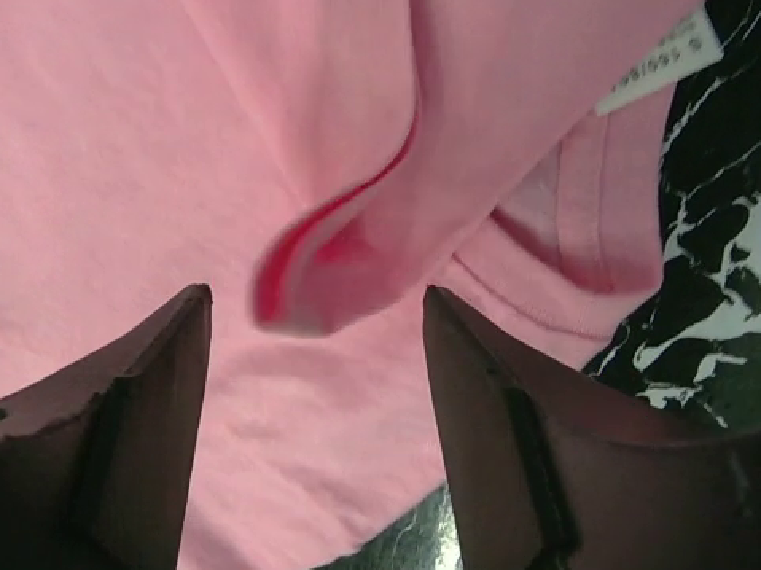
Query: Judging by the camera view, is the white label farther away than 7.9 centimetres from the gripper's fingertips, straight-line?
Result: yes
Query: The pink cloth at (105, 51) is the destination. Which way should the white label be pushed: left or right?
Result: left
